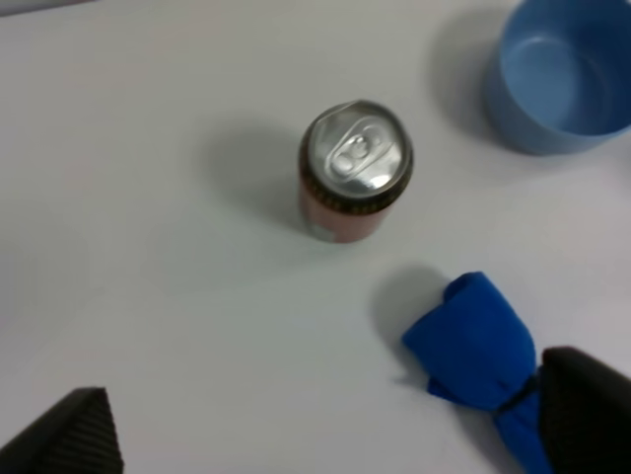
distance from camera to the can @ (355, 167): 313 mm
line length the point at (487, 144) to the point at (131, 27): 276 mm
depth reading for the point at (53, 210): 411 mm
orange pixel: not in this picture
